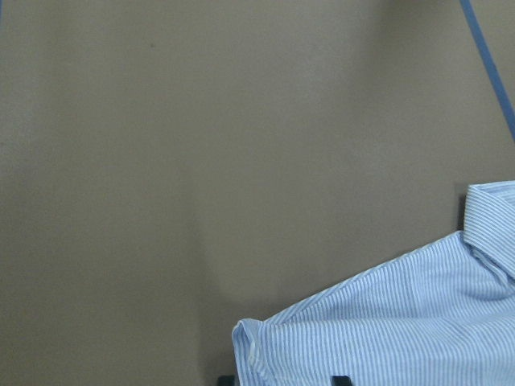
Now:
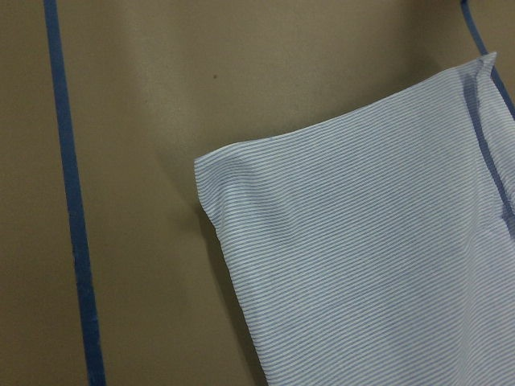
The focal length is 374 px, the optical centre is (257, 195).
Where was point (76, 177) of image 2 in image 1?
out of view
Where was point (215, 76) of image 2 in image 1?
[152, 45]
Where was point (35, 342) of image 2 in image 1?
out of view
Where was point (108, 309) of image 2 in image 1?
out of view
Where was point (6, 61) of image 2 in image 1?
out of view
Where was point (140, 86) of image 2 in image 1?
[71, 52]
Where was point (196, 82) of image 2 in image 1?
[131, 50]
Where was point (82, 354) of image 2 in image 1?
out of view
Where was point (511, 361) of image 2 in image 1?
out of view
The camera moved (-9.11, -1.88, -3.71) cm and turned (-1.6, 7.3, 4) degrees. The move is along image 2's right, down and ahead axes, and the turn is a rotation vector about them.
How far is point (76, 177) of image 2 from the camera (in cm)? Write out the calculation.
In image 1: out of view, so can't triangulate
Depth ~ 26.5 cm
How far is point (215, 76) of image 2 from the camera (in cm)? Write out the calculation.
In image 1: (152, 45)
Lens distortion: small
Corrected for the turn = (152, 45) rotated by (1.6, -7.3, -4) degrees = (85, 35)
Shift in x = 85 - 215 = -130 px
Pixels from centre = 85 - 257 = -172 px
Depth = (focal length * move right - pixels from centre * move ahead) / shift = (374 * (-9.11) - (-172) * (-3.71)) / (-130) = (-3407.14 - 638.12) / (-130) = -4045.26 / (-130) = 31.1 cm
